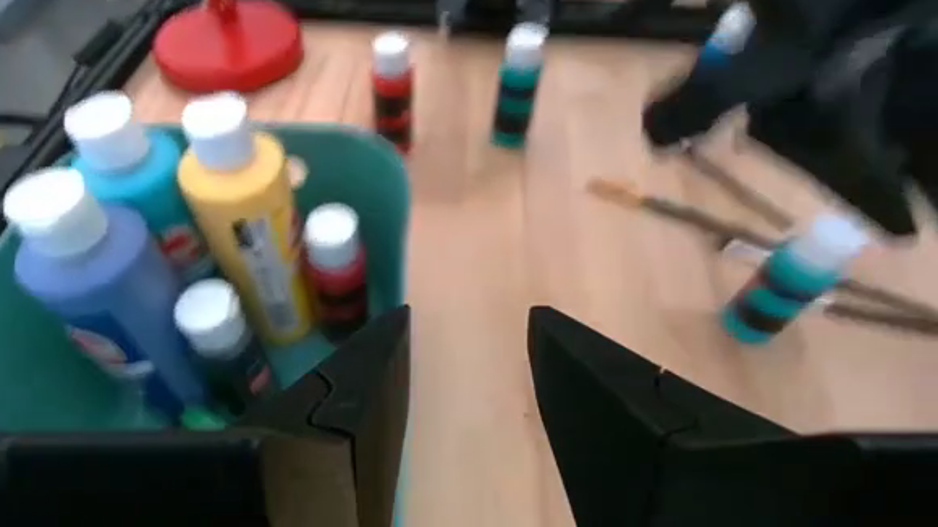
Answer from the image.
Prompt: Which way would a fan aimed from the small red-labelled bottle located at (335, 262) at the blue bottle located at (107, 311) push the air, right or left as seen by the camera?
Response: left

Prompt: Which side of the yellow bottle located at (248, 238) is its near side to the gripper, right or left, as the camera sees it?
Response: right

Prompt: If a curtain were drawn across the photo starting from the right edge, would the yellow bottle located at (248, 238) be hidden before the centre is?
Response: no

Prompt: In the camera image, does the lighter teal bottle located at (130, 165) fail to be on the gripper's right?
Response: yes

